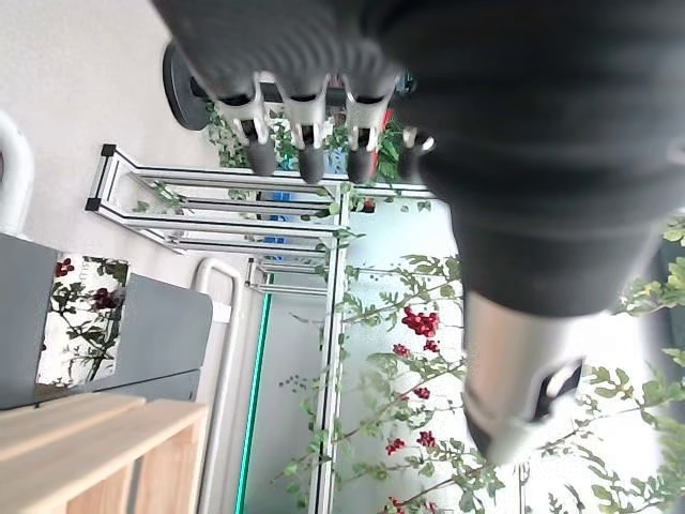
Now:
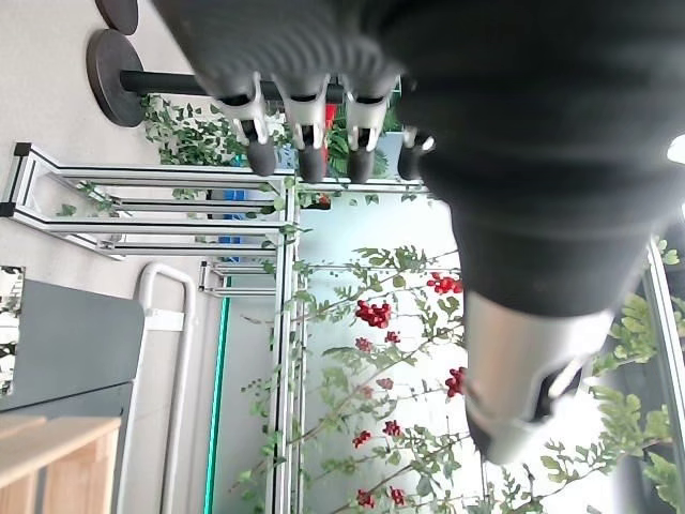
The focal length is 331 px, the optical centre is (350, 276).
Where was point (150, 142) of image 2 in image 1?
[212, 145]
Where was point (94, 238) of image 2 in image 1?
[162, 233]
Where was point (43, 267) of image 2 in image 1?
[118, 257]
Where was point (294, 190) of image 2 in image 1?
[349, 195]
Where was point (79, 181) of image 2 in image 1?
[153, 180]
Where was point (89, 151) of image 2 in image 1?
[162, 153]
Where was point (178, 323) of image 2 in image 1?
[226, 316]
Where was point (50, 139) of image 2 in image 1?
[131, 141]
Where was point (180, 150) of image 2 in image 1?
[236, 152]
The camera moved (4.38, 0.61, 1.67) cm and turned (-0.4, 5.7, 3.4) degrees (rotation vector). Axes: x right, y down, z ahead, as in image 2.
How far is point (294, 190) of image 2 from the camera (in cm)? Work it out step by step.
Match in image 1: (349, 195)
Lens distortion: small
Corrected for the turn = (349, 195) rotated by (0.4, -5.7, -3.4) degrees = (311, 193)
Shift in x = 311 - 294 = 17 px
Pixels from centre = 311 - 350 = -39 px
Depth = (focal length × move right - pixels from centre × move ahead) / shift = (331 × 4.38 - (-39) × 1.67) / 17 = (1449.78 - (-65.13)) / 17 = 1514.91 / 17 = 89.1 cm
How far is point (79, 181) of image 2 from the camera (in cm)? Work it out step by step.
Match in image 1: (153, 180)
Lens distortion: small
Corrected for the turn = (153, 180) rotated by (0.4, -5.7, -3.4) degrees = (99, 184)
Shift in x = 99 - 79 = 20 px
Pixels from centre = 99 - 350 = -251 px
Depth = (focal length × move right - pixels from centre × move ahead) / shift = (331 × 4.38 - (-251) × 1.67) / 20 = (1449.78 - (-419.17)) / 20 = 1868.95 / 20 = 93.4 cm
